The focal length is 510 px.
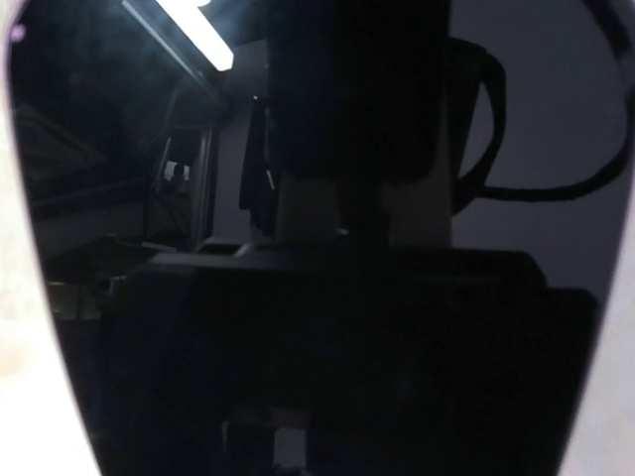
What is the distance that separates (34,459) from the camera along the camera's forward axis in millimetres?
135

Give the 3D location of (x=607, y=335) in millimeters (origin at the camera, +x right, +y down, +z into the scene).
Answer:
(87, 29, 136)

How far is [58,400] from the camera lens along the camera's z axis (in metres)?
0.143

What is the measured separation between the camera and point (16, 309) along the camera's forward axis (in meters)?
0.158

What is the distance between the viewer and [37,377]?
0.147 metres

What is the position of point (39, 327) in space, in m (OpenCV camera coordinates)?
(-0.090, 0.030, 0.154)

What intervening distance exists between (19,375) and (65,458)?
0.108 ft

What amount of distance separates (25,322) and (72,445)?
4.6cm

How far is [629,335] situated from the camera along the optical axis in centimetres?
13.5

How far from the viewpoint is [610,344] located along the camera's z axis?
0.441 ft

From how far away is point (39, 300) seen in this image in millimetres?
158

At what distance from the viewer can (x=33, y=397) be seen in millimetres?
144

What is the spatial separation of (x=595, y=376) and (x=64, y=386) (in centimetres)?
15.8

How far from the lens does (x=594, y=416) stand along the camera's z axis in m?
0.126

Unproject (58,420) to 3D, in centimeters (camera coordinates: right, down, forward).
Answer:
(-7.8, 5.6, 14.0)
